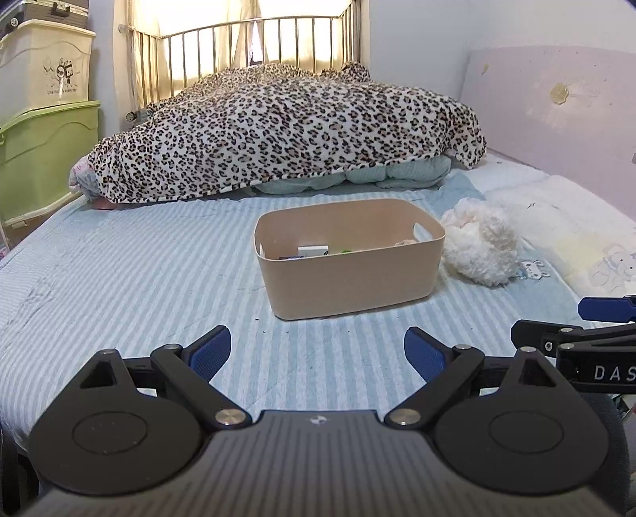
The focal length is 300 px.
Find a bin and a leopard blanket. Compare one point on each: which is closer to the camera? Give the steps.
Bin: pixel (350, 274), depth ≈ 40.5 cm
Leopard blanket: pixel (286, 131), depth ≈ 83.0 cm
Depths: 40.5 < 83.0
Closer: bin
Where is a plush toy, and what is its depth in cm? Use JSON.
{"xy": [479, 248], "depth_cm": 47.8}
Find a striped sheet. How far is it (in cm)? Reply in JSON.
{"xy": [139, 278], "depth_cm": 53.7}
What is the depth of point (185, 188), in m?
0.89
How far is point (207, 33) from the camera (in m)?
1.57
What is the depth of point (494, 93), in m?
1.07
